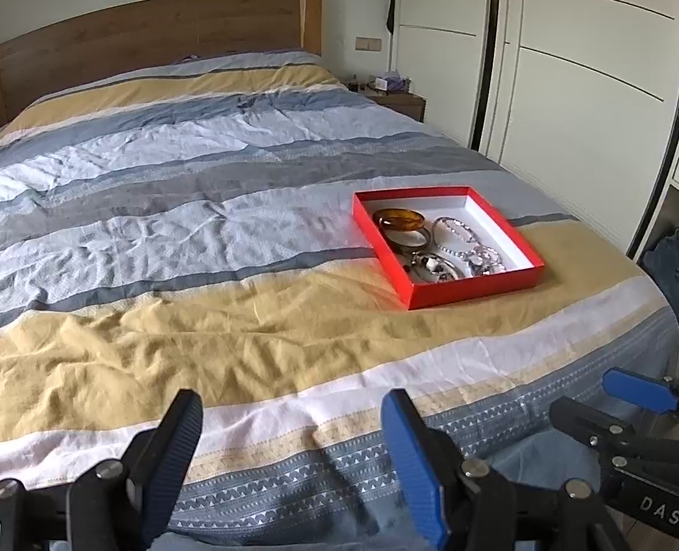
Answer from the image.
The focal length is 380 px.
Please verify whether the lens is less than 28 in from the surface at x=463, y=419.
Yep.
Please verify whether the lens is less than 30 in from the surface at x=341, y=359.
Yep.
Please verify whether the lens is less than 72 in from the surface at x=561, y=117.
Yep.
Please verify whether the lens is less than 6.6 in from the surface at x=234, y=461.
Nope.
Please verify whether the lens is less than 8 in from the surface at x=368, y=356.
Nope.
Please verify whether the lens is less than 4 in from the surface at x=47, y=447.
Nope.
